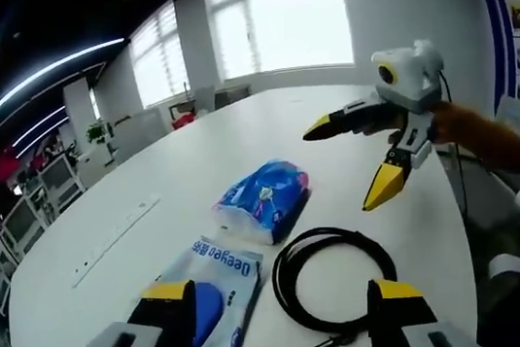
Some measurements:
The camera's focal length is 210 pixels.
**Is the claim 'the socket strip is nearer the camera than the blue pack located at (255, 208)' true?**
no

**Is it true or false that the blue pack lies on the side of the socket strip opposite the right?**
false

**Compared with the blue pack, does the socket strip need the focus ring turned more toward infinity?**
yes

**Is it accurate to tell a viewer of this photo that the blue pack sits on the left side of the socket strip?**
no

